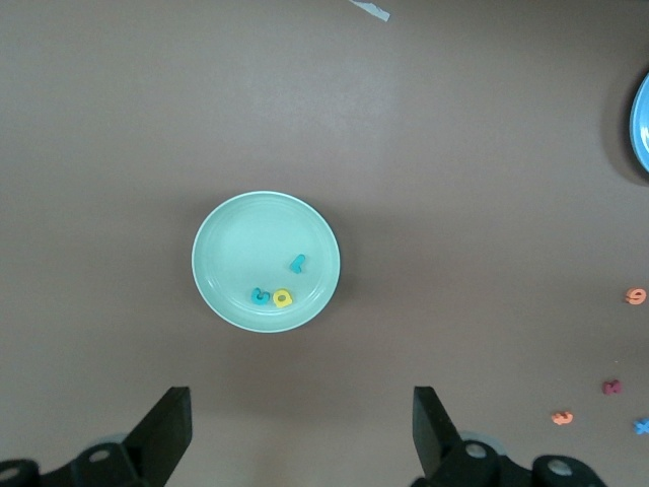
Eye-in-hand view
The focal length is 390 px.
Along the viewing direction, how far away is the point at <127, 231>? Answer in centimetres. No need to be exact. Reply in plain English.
As far as I can tell, the point at <127, 231> is 53 cm from the camera.
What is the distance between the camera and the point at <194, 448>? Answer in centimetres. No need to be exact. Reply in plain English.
The photo places the point at <194, 448> at a depth of 62 cm.
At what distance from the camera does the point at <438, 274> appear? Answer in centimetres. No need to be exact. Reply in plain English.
Relative to the camera, the point at <438, 274> sits at a depth of 57 cm.
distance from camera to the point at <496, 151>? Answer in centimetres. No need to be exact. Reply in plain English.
From the lens, the point at <496, 151> is about 53 cm away.
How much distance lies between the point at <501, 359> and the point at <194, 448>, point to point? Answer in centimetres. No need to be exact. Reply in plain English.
The estimated distance from the point at <194, 448> to the point at <501, 359> is 51 cm.
